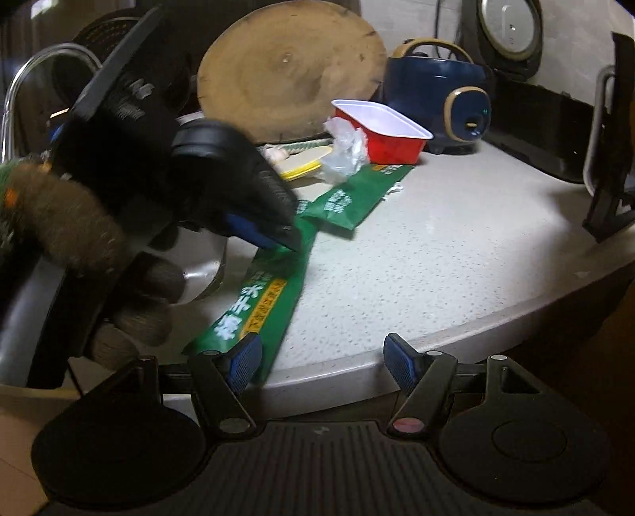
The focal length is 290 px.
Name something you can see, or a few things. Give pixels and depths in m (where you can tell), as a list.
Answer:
- round wooden board [290,76]: 0.493 m
- long green wrapper [262,302]
- clear crumpled plastic bag [345,151]
- black appliance [544,123]: 0.383 m
- blue cooker [441,91]: 0.397 m
- red tray [381,135]: 0.374 m

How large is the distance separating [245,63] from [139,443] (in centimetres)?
63.1

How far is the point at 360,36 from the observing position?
1.513 feet

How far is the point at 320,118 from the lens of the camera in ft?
1.745

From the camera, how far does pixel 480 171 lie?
431mm

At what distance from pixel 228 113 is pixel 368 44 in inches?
12.63

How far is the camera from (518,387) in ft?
0.220

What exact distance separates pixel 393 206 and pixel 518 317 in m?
0.203

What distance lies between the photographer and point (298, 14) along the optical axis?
43.5 centimetres

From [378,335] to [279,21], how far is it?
0.607 metres

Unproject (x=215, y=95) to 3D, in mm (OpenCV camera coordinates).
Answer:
(-214, -349, 500)

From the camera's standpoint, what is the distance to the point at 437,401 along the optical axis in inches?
2.52

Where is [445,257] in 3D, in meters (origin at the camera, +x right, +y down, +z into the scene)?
(0.121, -0.010, 0.269)

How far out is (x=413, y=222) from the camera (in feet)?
1.049

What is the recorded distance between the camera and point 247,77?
48.9cm

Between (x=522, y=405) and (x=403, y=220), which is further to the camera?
(x=403, y=220)

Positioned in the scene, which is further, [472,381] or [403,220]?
[403,220]
